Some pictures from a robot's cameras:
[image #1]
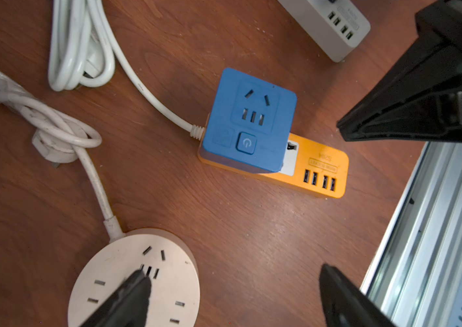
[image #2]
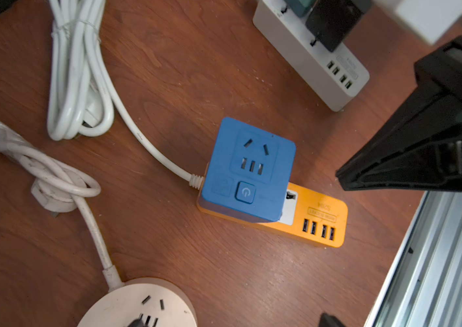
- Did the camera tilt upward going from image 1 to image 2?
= yes
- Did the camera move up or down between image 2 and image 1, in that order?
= down
